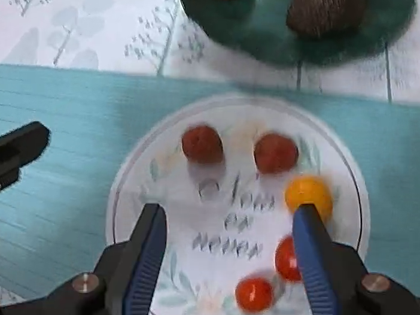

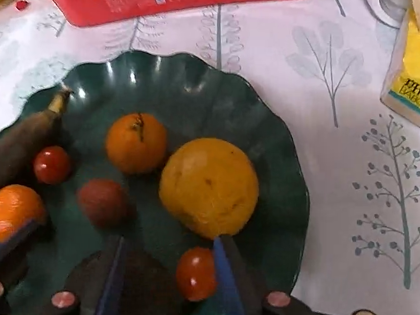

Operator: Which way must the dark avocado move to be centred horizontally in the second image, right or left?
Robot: Right.
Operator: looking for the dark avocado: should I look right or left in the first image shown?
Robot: Right.
